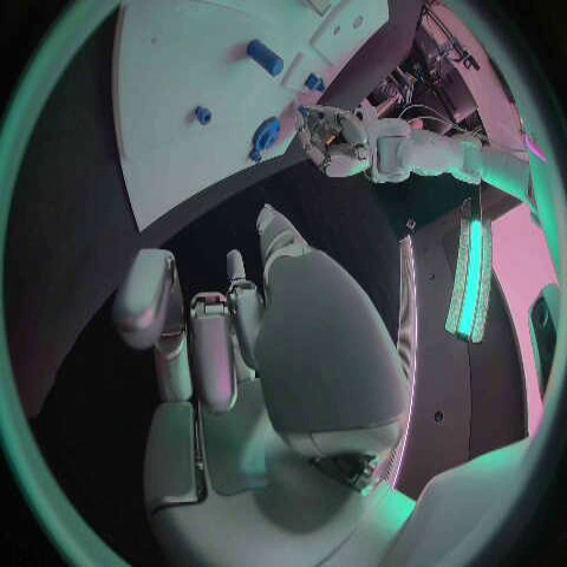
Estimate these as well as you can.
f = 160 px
[request] How far away does the point at <191, 200> sit from the point where this was shot (m)? Return JSON.
[reply] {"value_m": 0.248}
[request] Please determine how far apart the point at <160, 193> and the point at <175, 236> are. Use m. Return JSON.
[reply] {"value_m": 0.135}
[request] Checking: how far is the point at <230, 113> from my camera right now (m)? Return JSON.
[reply] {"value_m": 0.151}
[request] Which is farther out, the point at <175, 236> or the point at <160, 193>? Return JSON.
[reply] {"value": "point at <175, 236>"}
[request] depth of the point at <150, 234>
Use m. Return JSON.
[reply] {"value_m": 0.208}
[request] The point at <269, 131> or the point at <149, 216>, farther from camera? Return JSON.
[reply] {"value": "point at <269, 131>"}
